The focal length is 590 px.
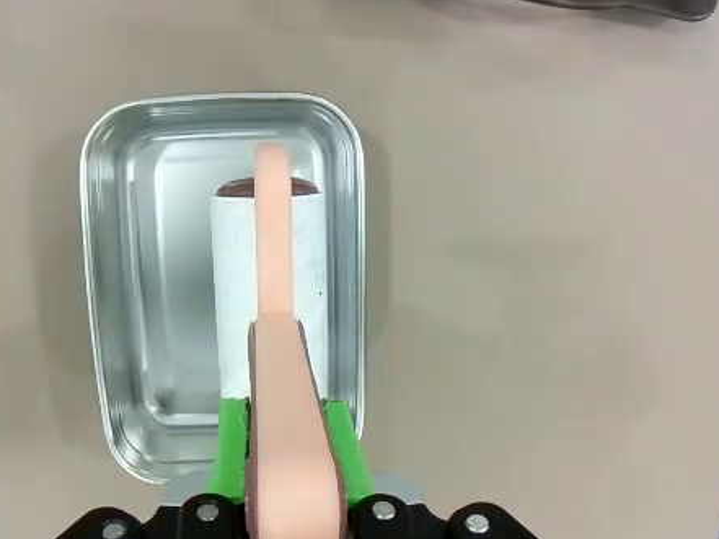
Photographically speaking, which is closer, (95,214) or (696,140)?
(95,214)

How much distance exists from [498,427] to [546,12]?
0.853ft

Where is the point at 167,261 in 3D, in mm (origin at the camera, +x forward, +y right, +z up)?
(307, -103, 5)

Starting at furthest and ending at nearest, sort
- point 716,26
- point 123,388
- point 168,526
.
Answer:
point 716,26, point 123,388, point 168,526

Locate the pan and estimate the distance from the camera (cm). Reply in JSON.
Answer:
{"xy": [126, 302], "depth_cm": 29.6}

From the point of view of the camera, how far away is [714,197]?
371 mm

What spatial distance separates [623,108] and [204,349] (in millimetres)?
298

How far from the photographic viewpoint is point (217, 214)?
202mm

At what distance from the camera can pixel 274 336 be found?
163 mm

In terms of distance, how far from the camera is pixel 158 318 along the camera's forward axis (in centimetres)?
31.0

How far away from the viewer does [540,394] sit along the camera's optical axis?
36.4 centimetres

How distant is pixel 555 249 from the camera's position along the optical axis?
351 mm

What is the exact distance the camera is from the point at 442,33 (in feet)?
1.04

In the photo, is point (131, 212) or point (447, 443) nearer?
point (131, 212)

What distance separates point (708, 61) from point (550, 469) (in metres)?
0.31

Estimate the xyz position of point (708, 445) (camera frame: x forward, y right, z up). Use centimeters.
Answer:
(40.6, 28.5, -13.6)

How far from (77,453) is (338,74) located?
268mm

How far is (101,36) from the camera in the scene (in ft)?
0.93
